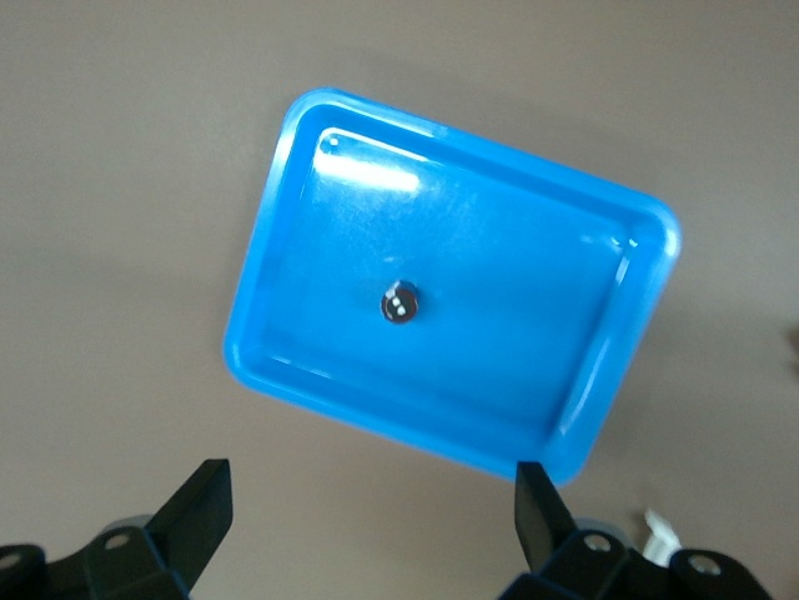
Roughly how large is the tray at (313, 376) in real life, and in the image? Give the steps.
Real size ≈ 33.3 cm
Opposite edges: (255, 226), (631, 355)
Size in pixels = √((631 - 255)² + (355 - 226)²) = 398 px
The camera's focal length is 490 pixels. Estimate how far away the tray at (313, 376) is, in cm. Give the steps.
Distance from the camera = focal length × real size / size in pixels = 490 × 33.3 / 398 = 41.0 cm
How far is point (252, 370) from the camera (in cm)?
43.2
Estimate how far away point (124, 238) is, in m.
0.444
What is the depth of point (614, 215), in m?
0.400
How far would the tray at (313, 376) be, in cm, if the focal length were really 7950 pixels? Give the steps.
Distance from the camera = focal length × real size / size in pixels = 7950 × 33.3 / 398 = 665.2 cm
